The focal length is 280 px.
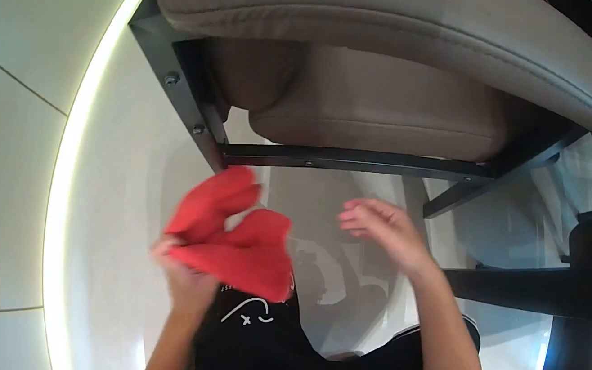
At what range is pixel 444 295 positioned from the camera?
11.93 inches

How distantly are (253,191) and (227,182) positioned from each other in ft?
0.155

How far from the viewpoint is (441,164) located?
1.294ft

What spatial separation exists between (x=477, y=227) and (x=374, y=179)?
383mm

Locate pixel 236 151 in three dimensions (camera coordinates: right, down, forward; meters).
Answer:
(-0.084, -0.048, 0.381)

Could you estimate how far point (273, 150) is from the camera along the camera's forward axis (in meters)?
0.389

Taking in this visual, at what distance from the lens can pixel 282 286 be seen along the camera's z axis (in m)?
0.324

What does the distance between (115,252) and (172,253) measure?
0.641 m

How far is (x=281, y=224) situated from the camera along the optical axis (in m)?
0.425

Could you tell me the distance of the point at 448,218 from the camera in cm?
75.3

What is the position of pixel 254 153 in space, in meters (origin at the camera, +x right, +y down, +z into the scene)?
(-0.058, -0.045, 0.386)

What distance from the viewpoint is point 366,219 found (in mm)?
358

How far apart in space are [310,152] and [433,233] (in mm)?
571

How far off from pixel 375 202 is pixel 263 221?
0.548 feet

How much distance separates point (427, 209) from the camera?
2.488ft

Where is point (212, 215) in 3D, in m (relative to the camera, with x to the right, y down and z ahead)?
(-0.110, 0.039, 0.354)

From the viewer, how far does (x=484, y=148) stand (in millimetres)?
333
